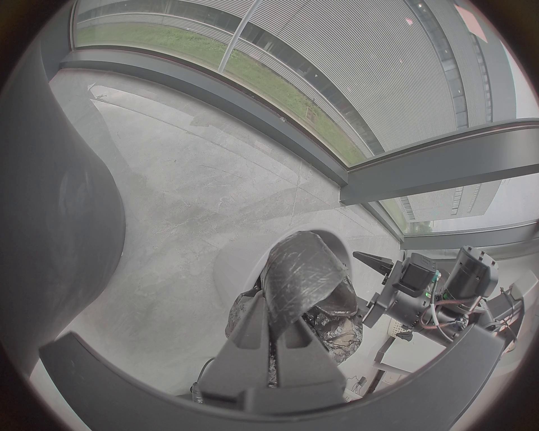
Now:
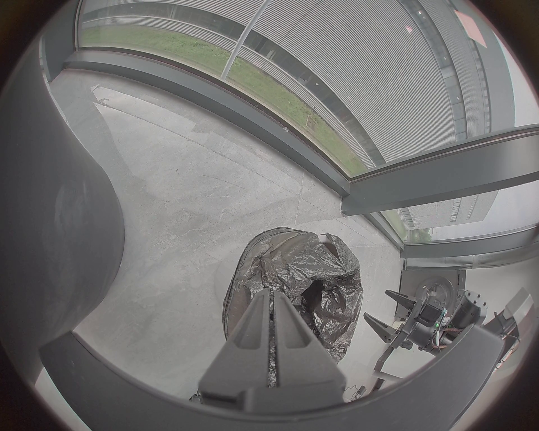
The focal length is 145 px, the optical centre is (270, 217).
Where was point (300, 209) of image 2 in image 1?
[297, 197]
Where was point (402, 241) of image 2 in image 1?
[402, 233]
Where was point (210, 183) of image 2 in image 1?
[208, 172]
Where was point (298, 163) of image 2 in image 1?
[295, 152]
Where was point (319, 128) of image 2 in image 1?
[316, 117]
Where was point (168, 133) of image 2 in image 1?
[166, 126]
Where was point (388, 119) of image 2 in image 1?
[384, 108]
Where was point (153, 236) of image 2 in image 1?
[153, 225]
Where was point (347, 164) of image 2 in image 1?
[347, 155]
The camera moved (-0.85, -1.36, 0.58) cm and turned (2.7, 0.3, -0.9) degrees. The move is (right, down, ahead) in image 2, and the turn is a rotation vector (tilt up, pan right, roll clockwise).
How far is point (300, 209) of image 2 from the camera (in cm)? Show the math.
Same point in image 1: (297, 197)
Lens distortion: small
Without the rotation = (297, 197) rotated by (-2.7, -0.3, 0.9) degrees = (296, 204)
Disparity in y = 204 - 209 = -5 px, too small to triangulate
Depth ≈ 47.9 cm
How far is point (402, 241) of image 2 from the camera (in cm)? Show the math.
Same point in image 1: (402, 233)
Lens distortion: too large to triangulate
Depth ≈ 115.8 cm
